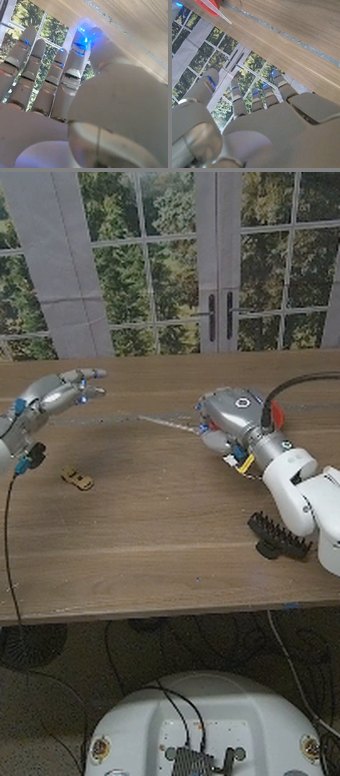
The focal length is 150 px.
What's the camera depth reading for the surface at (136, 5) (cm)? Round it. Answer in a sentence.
That's 28 cm.
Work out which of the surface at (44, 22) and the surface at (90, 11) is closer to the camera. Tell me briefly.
The surface at (90, 11), I think.
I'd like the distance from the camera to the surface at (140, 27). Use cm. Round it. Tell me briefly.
Roughly 36 cm.
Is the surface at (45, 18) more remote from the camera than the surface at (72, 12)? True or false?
true
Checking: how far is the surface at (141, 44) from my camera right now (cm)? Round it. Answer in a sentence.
The surface at (141, 44) sits about 45 cm away.
